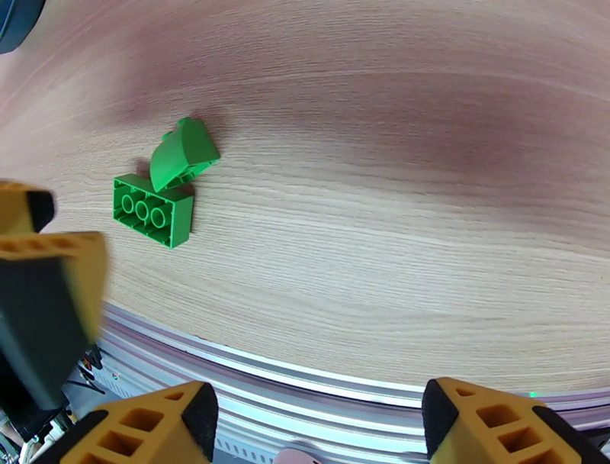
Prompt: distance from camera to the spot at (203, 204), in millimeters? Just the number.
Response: 195

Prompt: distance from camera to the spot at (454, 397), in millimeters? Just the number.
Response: 73

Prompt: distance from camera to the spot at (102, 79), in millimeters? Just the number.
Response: 191

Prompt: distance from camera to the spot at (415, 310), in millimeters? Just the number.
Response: 175

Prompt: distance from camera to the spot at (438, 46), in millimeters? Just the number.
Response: 126

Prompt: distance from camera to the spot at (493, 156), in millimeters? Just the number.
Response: 136

